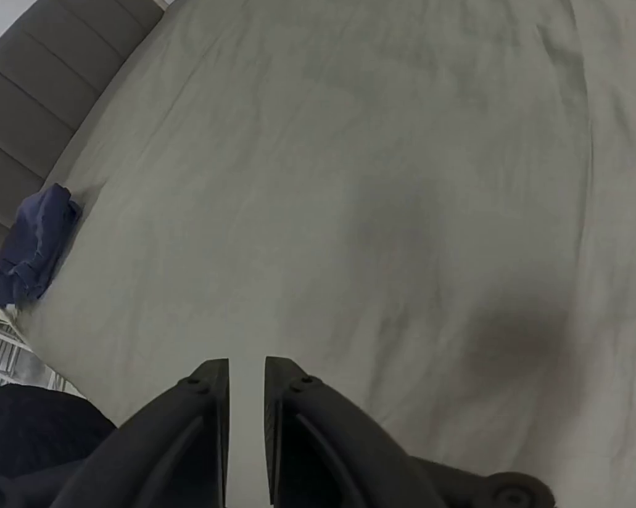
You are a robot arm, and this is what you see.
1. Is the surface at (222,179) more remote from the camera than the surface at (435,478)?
yes
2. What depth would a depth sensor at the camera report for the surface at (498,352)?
Seen from the camera, the surface at (498,352) lies at a depth of 150mm.
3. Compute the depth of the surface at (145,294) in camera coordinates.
From where the picture was taken, the surface at (145,294) is about 285mm away.
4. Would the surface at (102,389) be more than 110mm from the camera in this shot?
yes
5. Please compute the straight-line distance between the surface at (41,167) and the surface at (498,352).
The real-world distance between the surface at (41,167) and the surface at (498,352) is approximately 985mm.
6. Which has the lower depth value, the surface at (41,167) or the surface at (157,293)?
Of the surface at (157,293) and the surface at (41,167), the one nearer the lens is the surface at (157,293).
